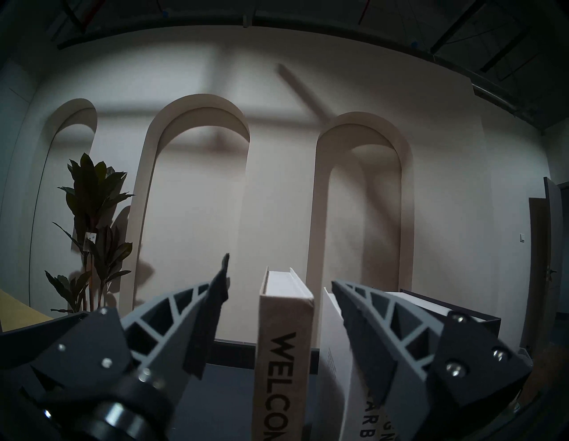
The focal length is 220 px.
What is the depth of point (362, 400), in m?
0.109
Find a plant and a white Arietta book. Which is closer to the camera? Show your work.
Plant: pixel (93, 195), depth ~ 121.4 cm
White Arietta book: pixel (285, 302), depth ~ 11.3 cm
Depths: 11.3 < 121.4
Answer: white Arietta book
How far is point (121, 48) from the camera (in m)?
1.608
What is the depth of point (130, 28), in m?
1.640
